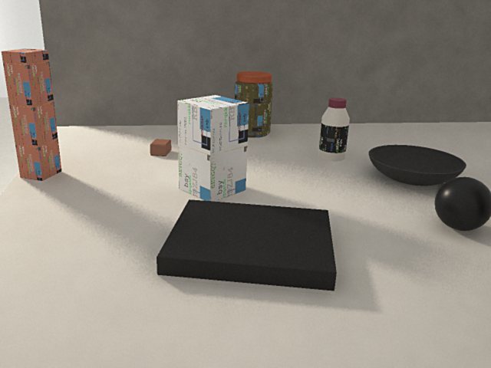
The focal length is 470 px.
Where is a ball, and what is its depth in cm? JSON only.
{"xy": [463, 203], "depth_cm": 54.8}
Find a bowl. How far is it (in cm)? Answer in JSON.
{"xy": [416, 163], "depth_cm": 79.7}
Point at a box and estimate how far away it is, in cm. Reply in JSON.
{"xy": [251, 245], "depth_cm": 48.5}
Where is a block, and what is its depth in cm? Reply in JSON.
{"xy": [160, 147], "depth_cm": 81.0}
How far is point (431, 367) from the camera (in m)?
0.360
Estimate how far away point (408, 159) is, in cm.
80.4
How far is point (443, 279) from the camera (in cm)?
47.8
